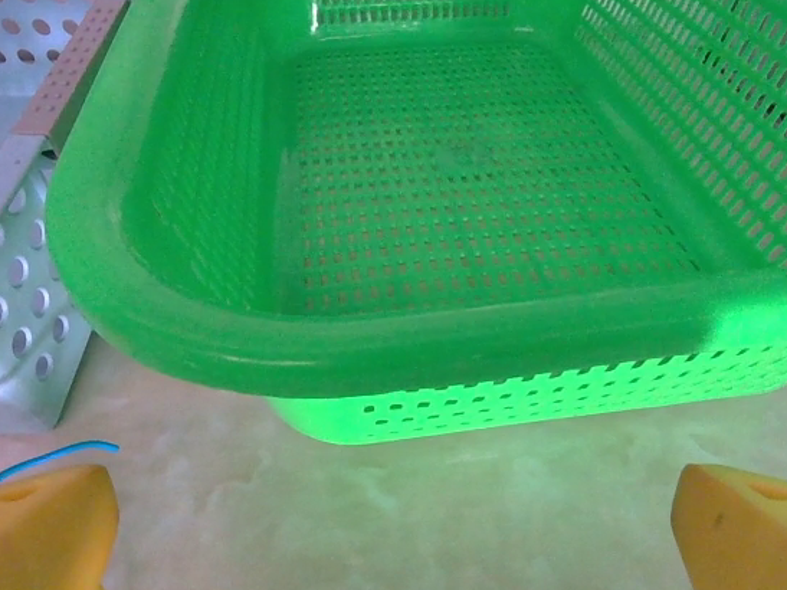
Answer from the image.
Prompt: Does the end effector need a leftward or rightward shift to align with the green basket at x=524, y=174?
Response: right

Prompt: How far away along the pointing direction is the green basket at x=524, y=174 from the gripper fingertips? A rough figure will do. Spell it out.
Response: eight inches

